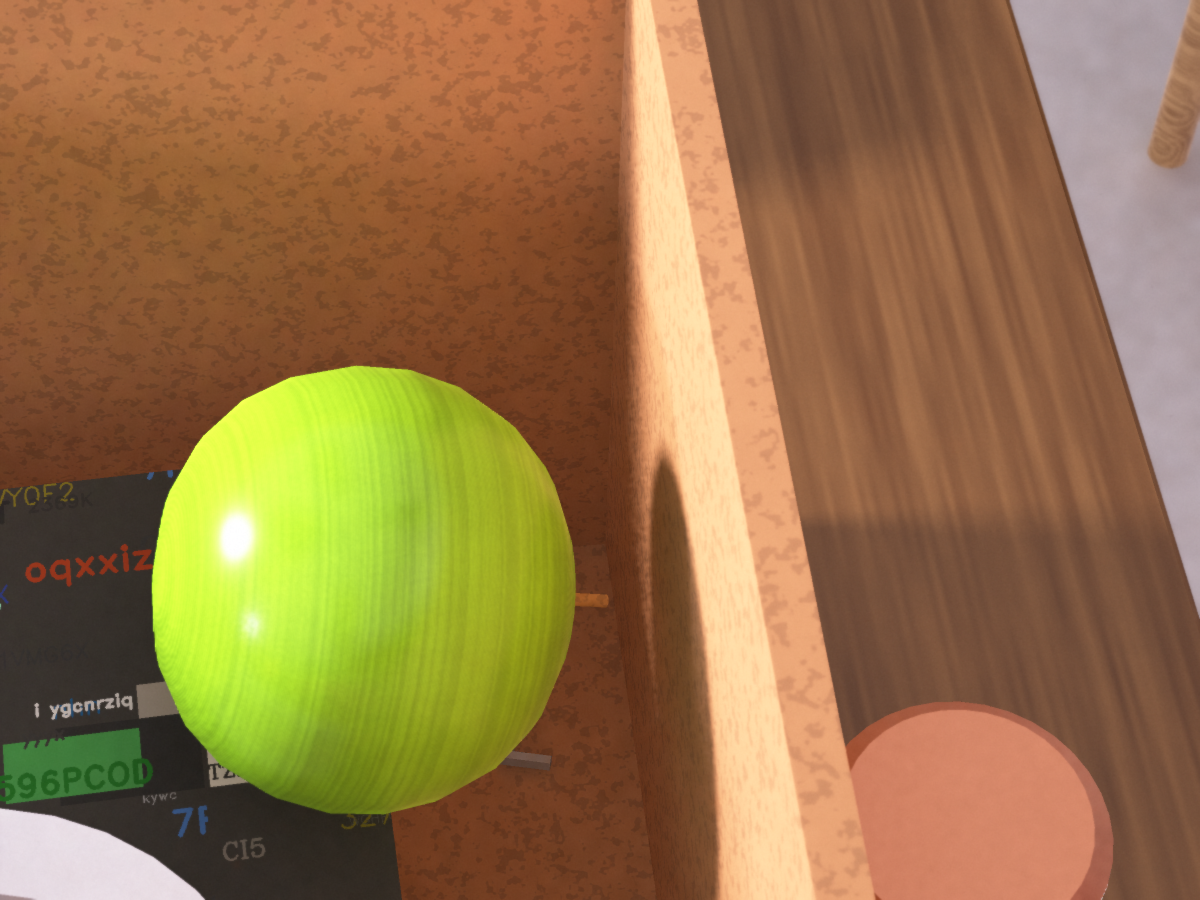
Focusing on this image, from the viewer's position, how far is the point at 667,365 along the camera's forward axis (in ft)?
1.561

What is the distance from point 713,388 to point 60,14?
0.151 m

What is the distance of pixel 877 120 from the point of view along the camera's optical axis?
2.411ft

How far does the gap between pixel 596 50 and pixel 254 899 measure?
0.177 meters

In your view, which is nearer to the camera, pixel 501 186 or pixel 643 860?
pixel 501 186

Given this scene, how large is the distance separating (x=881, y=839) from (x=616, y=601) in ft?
0.598

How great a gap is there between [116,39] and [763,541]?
17.6 centimetres

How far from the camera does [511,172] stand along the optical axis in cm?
52.8

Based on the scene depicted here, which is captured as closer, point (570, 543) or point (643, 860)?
point (570, 543)

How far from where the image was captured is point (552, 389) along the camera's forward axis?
0.591 m

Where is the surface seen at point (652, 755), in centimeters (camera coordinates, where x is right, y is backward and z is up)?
(1.2, -57.1, -6.8)

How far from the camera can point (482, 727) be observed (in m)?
0.458

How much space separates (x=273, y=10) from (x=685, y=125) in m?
0.093

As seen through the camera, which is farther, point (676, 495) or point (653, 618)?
point (653, 618)

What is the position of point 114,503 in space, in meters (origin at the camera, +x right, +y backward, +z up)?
(-0.100, -0.534, -0.011)

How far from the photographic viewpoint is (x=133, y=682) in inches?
20.32

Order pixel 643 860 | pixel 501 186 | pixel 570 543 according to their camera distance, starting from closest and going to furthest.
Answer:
pixel 570 543 < pixel 501 186 < pixel 643 860

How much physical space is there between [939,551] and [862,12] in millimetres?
189

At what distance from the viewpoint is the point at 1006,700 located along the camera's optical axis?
2.054 feet

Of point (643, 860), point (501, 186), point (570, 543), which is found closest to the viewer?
point (570, 543)

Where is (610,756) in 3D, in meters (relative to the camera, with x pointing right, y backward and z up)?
(0.002, -0.612, -0.073)

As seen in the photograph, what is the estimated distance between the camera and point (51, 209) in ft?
1.709

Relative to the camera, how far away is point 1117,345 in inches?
66.47
